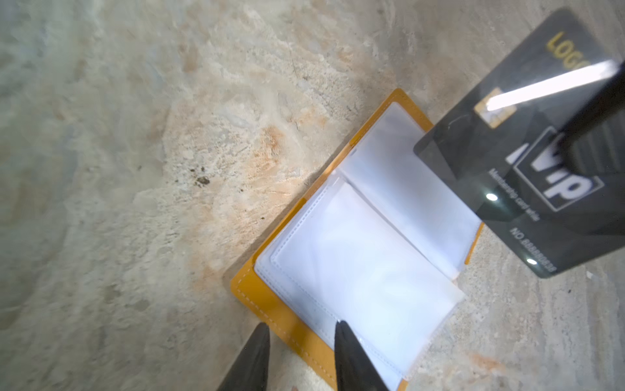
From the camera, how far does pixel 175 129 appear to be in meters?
0.116

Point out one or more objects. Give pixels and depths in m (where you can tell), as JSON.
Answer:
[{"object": "clear sleeves", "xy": [355, 264]}, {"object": "black card", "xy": [527, 175], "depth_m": 0.088}]

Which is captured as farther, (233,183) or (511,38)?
(511,38)

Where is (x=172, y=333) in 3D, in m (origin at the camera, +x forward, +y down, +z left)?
(0.100, 0.054, 0.059)

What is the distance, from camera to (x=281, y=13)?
145mm

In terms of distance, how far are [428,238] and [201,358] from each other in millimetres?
138

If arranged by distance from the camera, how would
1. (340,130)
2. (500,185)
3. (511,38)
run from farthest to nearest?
1. (511,38)
2. (340,130)
3. (500,185)

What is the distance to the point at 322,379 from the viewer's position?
0.112m

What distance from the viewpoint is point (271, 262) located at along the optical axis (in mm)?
109

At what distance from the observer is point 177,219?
108 mm

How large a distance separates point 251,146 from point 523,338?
21.8 cm

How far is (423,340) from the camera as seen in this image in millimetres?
119

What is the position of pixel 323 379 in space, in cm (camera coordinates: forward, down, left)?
(10.9, 8.0, -1.1)

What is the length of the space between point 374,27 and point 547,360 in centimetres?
25.4

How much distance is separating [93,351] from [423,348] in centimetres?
15.8

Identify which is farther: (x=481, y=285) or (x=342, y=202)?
(x=481, y=285)

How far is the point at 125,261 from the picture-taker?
10.0 centimetres

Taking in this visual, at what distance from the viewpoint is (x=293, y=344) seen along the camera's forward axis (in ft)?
0.354
